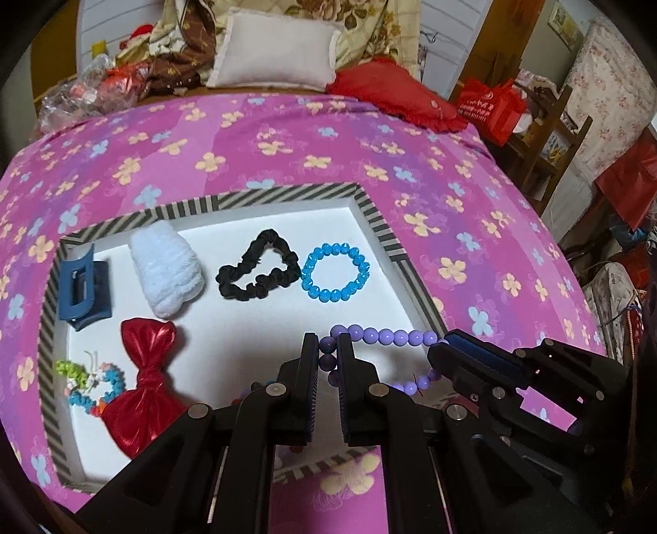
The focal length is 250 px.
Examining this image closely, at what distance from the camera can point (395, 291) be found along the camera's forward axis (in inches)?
9.11

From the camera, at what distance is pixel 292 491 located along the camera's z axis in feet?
0.41

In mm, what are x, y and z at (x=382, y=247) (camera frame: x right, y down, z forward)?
(52, -28, 239)

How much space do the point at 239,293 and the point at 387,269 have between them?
5.37 inches

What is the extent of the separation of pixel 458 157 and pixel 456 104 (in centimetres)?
79.3

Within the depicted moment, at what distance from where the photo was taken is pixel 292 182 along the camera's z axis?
0.29 m

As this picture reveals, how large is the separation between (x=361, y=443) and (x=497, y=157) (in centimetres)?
127.2

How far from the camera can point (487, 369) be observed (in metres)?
0.10

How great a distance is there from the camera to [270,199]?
233 mm

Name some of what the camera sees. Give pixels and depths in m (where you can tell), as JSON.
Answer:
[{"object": "white fluffy scrunchie", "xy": [166, 270], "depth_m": 0.150}, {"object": "purple bead bracelet", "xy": [386, 336]}, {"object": "black scrunchie", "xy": [258, 270], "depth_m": 0.212}, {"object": "blue bead bracelet", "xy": [335, 272]}, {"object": "red bow", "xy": [143, 386], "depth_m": 0.122}, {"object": "white tray", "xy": [369, 214], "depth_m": 0.247}]

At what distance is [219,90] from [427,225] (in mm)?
703

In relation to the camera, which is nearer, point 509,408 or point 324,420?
point 509,408

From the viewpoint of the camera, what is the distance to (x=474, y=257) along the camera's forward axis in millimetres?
294

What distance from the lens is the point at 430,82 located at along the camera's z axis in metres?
0.86

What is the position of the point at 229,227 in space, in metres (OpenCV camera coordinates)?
(-0.097, -0.047, 0.230)

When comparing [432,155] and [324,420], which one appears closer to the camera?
[324,420]

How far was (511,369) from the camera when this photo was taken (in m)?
0.10

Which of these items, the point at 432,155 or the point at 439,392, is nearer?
the point at 439,392
